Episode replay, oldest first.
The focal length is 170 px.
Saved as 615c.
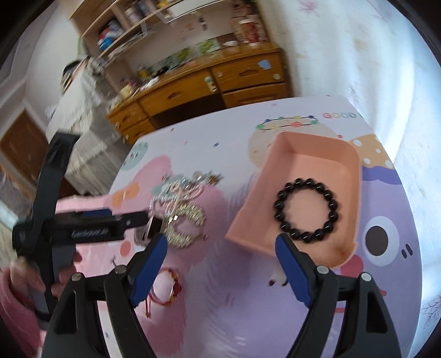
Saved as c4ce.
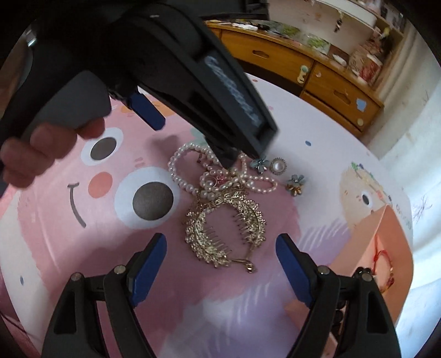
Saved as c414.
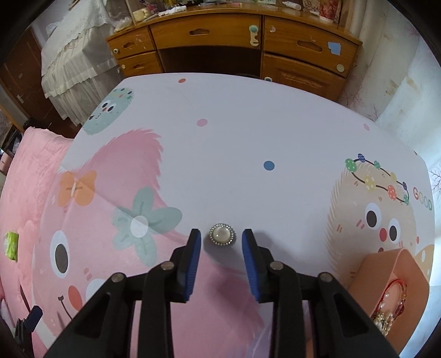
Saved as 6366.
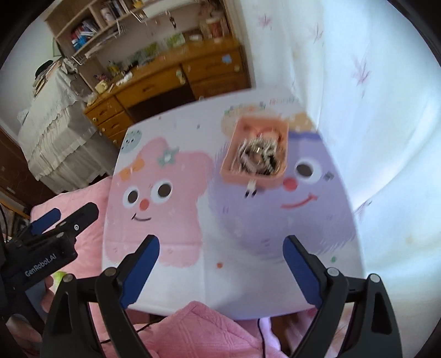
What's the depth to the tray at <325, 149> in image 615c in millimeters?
From the lens, the tray at <325, 149> in image 615c is about 214 mm away.

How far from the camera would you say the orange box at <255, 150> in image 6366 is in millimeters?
The range from the camera to the orange box at <255, 150> in image 6366 is 361 mm.

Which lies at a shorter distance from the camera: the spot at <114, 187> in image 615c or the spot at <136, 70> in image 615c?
Comparing how far the spot at <114, 187> in image 615c and the spot at <136, 70> in image 615c are from the camera, the nearer is the spot at <114, 187> in image 615c.

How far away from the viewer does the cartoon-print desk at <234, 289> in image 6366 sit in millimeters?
The distance between the lens and the cartoon-print desk at <234, 289> in image 6366 is 286 mm.

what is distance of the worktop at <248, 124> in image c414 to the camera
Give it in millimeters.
The distance from the camera to the worktop at <248, 124> in image c414 is 177 mm.

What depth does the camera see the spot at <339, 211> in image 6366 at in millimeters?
The distance from the camera to the spot at <339, 211> in image 6366 is 296 mm.

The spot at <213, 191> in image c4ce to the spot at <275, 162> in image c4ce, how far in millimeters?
From the spot at <213, 191> in image c4ce to the spot at <275, 162> in image c4ce it is 80 mm.

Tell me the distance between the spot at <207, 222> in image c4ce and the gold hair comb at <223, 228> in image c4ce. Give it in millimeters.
The estimated distance from the gold hair comb at <223, 228> in image c4ce to the spot at <207, 222> in image c4ce is 16 mm.

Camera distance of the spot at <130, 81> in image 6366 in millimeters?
The distance between the lens and the spot at <130, 81> in image 6366 is 772 mm.

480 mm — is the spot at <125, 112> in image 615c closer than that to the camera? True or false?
False

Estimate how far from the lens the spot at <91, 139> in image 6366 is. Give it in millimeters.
Relative to the camera, the spot at <91, 139> in image 6366 sits at a depth of 1066 mm.

